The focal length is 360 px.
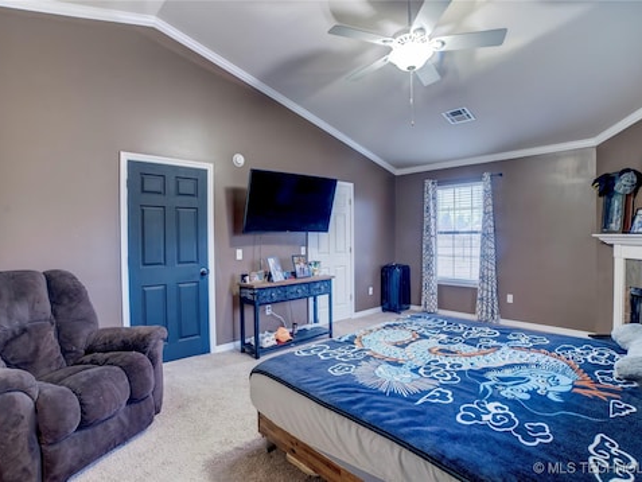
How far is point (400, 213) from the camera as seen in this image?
6.42 m

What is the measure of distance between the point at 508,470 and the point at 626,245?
4.08m

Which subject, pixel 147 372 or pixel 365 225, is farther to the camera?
pixel 365 225

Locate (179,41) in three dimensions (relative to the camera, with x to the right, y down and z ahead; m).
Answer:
(-1.49, -2.10, 3.69)

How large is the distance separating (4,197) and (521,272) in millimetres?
5927

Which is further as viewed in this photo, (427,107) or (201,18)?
(427,107)

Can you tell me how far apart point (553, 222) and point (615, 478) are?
444cm

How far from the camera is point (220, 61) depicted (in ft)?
13.1

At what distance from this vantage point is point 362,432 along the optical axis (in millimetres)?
1493

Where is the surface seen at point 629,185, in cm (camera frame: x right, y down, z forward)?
(336, -61, 404)

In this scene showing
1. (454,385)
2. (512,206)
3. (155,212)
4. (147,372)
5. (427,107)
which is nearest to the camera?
(454,385)

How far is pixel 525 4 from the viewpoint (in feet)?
8.93

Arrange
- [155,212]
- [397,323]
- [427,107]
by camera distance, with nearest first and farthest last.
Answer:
[397,323] < [155,212] < [427,107]

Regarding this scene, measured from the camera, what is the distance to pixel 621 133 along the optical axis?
4.22 metres

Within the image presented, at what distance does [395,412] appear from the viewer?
1.53 m

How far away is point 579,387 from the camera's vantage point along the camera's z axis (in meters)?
1.77

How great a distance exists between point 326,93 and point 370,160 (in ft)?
6.04

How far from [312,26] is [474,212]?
371 cm

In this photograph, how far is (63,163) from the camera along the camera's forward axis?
3054 mm

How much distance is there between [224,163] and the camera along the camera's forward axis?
411cm

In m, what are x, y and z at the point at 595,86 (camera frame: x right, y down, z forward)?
(2.67, -1.51, 3.59)

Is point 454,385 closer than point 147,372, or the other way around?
point 454,385

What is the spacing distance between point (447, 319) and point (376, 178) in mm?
3400
